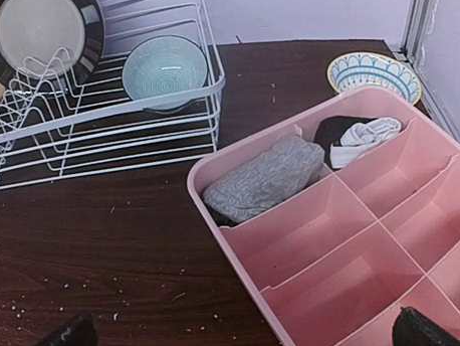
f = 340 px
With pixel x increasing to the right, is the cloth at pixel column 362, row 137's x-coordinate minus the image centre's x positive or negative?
positive
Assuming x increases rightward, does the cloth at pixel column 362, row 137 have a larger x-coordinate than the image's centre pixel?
yes
